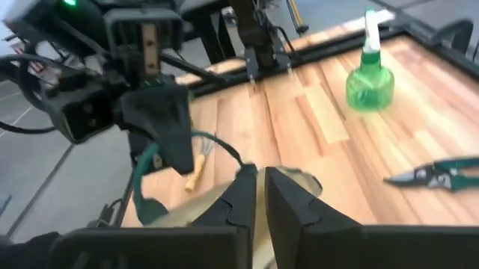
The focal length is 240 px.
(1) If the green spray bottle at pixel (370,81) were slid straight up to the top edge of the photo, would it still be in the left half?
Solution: No.
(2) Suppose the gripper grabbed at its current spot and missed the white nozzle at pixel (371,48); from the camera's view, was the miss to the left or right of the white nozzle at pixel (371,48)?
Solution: Left.
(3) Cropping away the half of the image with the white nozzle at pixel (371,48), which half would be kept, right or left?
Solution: Left.
